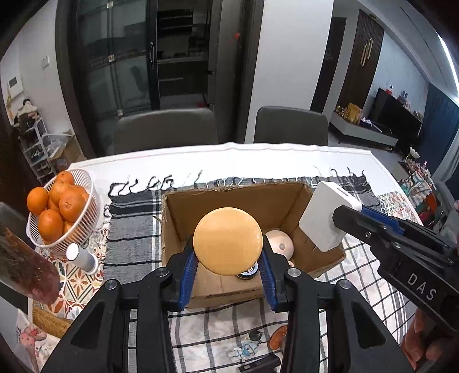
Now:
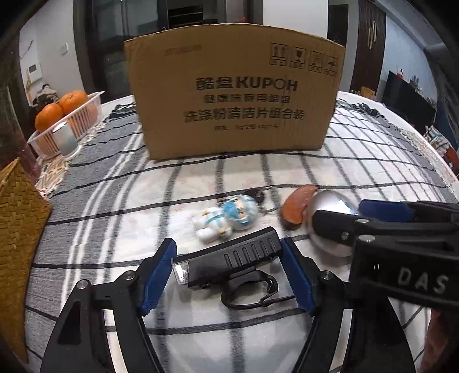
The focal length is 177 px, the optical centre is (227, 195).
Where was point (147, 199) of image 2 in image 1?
[194, 338]
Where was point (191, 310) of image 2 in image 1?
out of view
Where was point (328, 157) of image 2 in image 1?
hidden
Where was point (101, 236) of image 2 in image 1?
[172, 359]
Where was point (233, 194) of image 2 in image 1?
[244, 333]
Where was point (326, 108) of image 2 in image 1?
hidden
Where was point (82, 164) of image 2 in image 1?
hidden
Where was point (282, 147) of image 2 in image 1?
hidden
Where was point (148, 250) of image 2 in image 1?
[206, 365]
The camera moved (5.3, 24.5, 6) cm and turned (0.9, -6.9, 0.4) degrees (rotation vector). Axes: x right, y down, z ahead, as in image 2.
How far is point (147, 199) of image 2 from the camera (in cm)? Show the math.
Match in image 1: (194, 338)
Lens distortion: too large to triangulate
Estimated depth ≈ 16.6 cm
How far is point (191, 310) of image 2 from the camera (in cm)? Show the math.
Match in image 1: out of view, so can't triangulate
Estimated depth ≈ 10.0 cm
